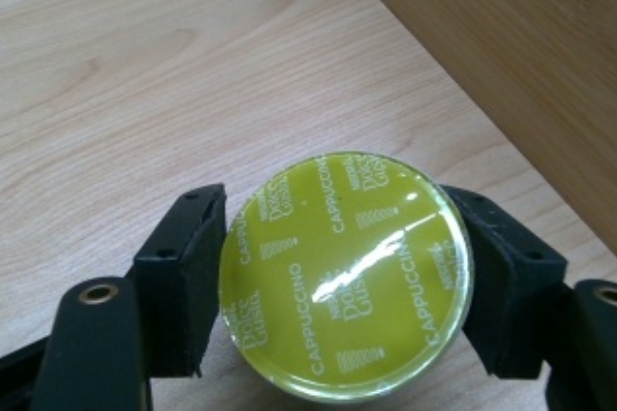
gripper aperture needed for the lid seen at column 348, row 256?

From the image, the width of the lid seen at column 348, row 256 is estimated at 1.8 in.

